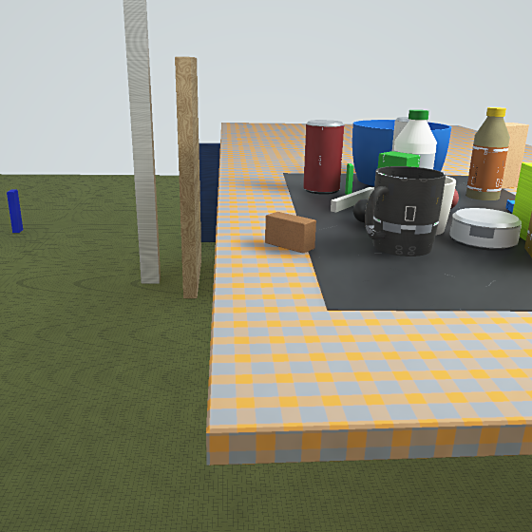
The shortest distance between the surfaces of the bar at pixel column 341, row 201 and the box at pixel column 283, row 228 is 6.7 inches.
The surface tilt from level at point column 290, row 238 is 90°.
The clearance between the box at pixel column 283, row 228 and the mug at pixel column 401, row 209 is 2.4 inches.
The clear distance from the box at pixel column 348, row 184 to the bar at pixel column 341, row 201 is 1.0 inches.
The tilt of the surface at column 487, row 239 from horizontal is 90°.
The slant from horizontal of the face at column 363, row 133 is 89°.
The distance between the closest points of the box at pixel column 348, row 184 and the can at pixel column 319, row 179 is 0.5 inches.
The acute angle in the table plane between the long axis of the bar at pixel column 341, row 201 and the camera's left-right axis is 53°.
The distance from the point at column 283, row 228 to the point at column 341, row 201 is 8.4 inches.
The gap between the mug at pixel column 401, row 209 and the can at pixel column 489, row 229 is 1.4 inches.
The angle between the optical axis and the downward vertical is 69°.
